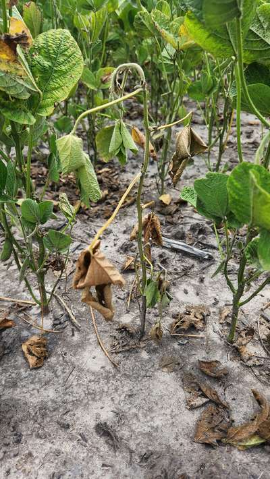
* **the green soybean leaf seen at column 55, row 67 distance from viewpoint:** 22.5 inches
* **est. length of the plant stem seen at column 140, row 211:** 9.5 inches
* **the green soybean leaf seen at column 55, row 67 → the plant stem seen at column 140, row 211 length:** 6.3 inches
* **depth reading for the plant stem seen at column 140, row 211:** 24.0 inches
